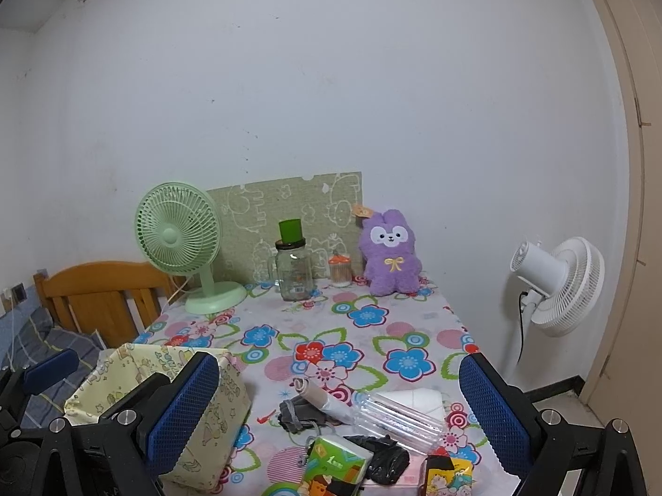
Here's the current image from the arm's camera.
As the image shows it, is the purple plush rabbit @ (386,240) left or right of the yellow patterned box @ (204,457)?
Right.
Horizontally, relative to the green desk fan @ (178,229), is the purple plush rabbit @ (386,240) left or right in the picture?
Right.
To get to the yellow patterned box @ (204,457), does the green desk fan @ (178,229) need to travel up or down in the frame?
Down.
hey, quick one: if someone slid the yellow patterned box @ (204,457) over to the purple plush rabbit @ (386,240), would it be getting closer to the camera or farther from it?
Farther.
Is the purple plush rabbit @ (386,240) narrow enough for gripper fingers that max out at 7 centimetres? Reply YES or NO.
NO.
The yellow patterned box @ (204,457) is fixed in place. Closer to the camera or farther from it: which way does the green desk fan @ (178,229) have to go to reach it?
Closer.
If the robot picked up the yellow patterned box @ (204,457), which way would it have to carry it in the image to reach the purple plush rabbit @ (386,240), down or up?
Up.
